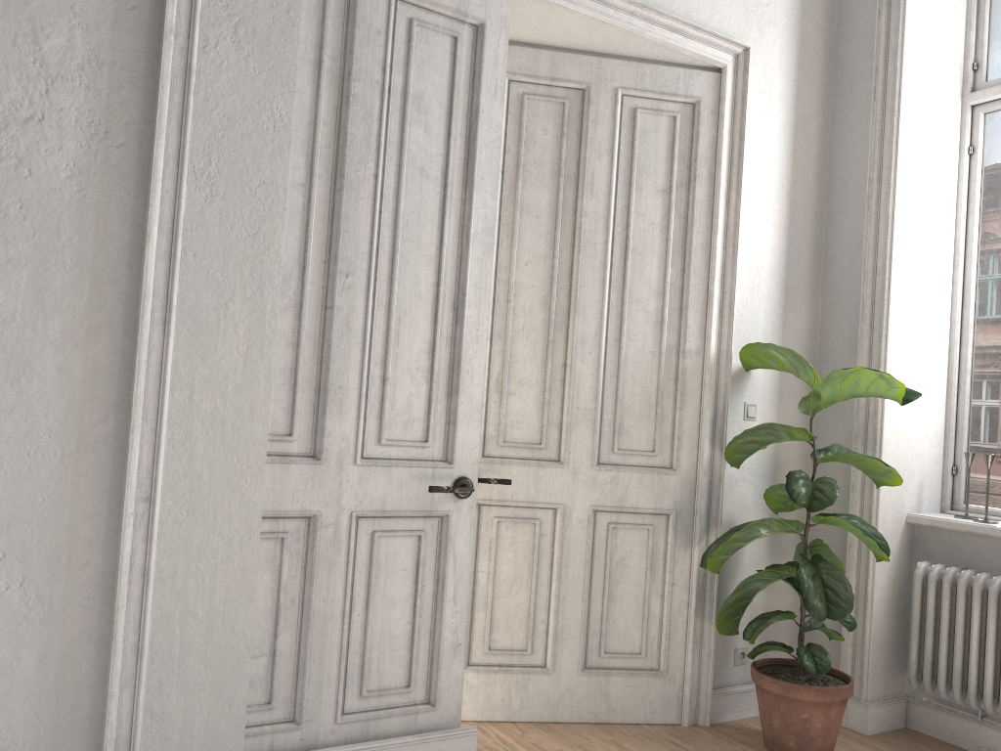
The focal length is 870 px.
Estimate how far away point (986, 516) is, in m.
3.619
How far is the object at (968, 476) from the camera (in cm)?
379.7
